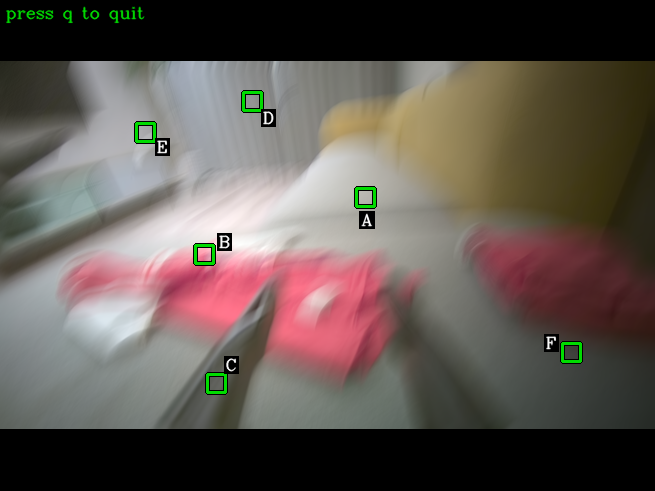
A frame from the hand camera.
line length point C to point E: 373.2 centimetres
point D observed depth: 328.4 centimetres
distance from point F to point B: 38.8 centimetres
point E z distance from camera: 278.1 centimetres
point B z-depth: 32.3 centimetres
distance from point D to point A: 344.2 centimetres
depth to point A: 69.8 centimetres
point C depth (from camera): 6.1 centimetres
